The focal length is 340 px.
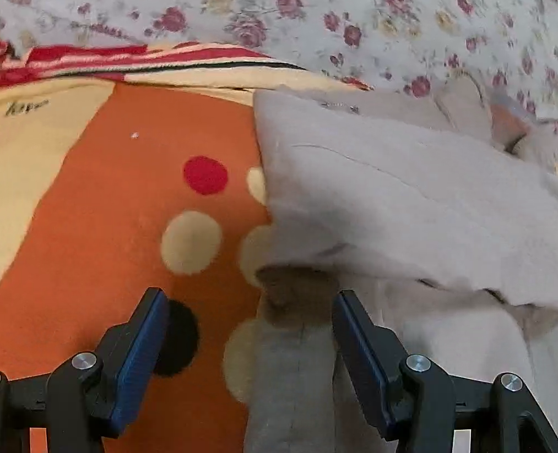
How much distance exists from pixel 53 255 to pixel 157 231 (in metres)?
0.06

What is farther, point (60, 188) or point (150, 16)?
point (150, 16)

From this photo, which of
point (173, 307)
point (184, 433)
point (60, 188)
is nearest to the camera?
point (184, 433)

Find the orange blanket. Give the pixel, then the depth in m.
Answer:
[122, 208], 0.169 m

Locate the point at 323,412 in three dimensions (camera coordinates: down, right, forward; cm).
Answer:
(6.8, 1.7, 11.0)

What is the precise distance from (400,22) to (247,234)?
0.914 ft

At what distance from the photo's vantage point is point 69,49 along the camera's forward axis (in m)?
0.25

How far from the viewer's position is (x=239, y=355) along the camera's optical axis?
132 millimetres

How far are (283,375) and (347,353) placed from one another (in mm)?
33

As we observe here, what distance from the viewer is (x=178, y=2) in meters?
0.26

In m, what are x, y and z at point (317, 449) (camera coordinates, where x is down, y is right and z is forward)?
(0.079, 0.015, 0.102)

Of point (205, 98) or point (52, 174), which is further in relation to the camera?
point (205, 98)

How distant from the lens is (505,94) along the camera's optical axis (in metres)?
0.32

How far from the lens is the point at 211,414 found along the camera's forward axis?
114 mm

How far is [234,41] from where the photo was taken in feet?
0.94

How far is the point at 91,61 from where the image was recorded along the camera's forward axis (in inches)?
9.90

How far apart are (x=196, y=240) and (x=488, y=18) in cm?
40.4

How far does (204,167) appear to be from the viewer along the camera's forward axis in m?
0.20
